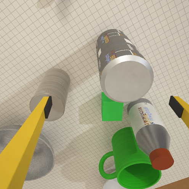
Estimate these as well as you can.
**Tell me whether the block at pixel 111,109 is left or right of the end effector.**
right

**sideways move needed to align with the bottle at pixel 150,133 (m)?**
right 0.073 m

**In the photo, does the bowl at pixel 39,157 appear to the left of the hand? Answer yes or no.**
yes

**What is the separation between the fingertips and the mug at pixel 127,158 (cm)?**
~20.9 cm

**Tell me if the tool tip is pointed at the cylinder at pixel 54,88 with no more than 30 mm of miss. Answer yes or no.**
no

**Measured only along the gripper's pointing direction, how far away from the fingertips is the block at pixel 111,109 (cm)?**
~13.4 cm

